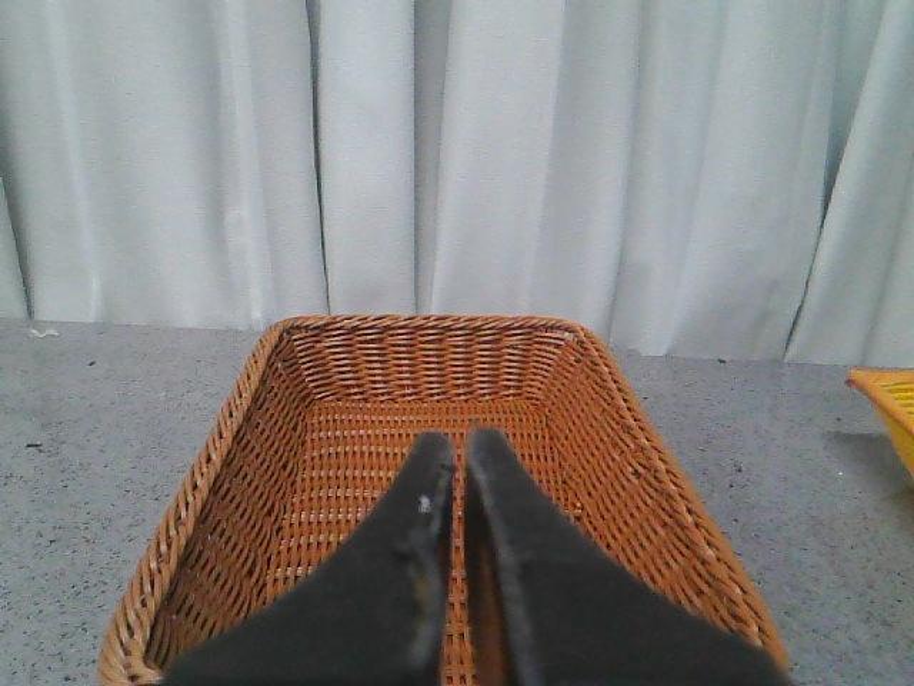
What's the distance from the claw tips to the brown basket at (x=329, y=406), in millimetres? Approx. 408 millimetres
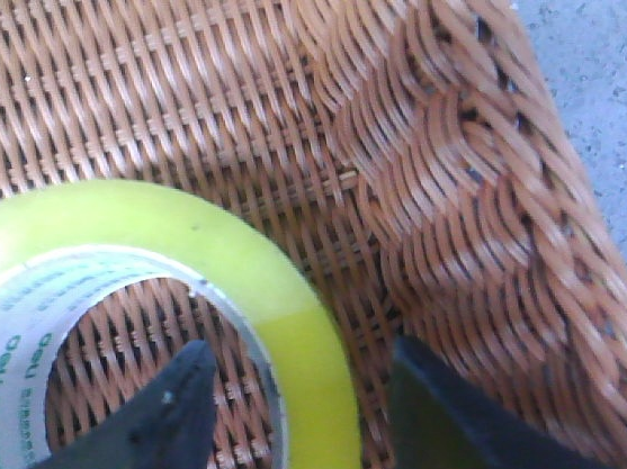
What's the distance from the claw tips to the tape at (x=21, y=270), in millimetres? Approx. 65 millimetres
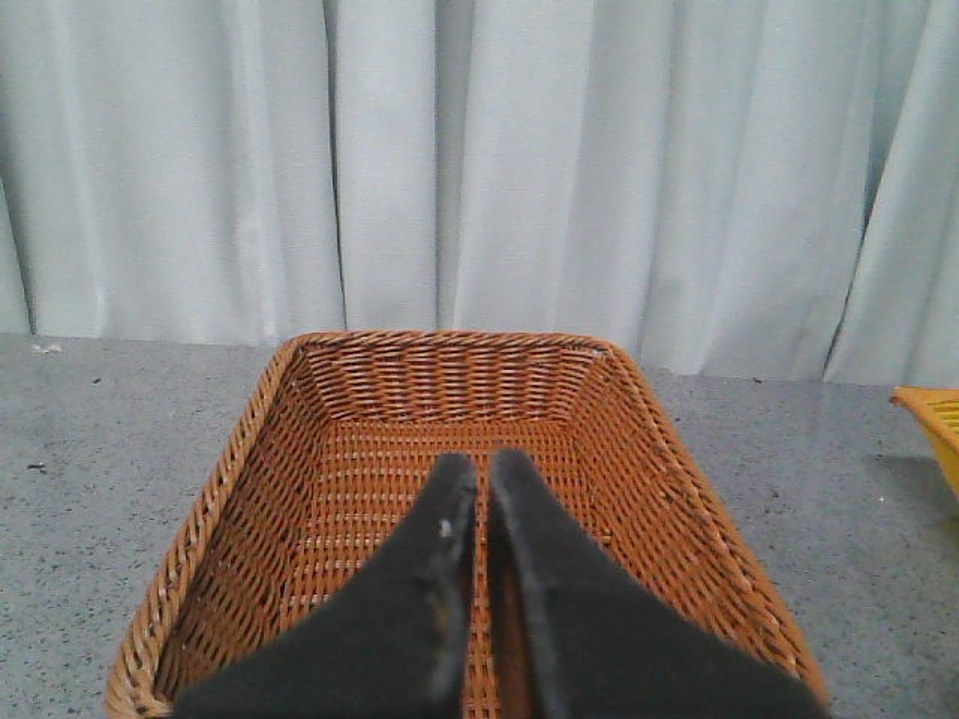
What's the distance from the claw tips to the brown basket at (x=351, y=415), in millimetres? Approx. 418 millimetres
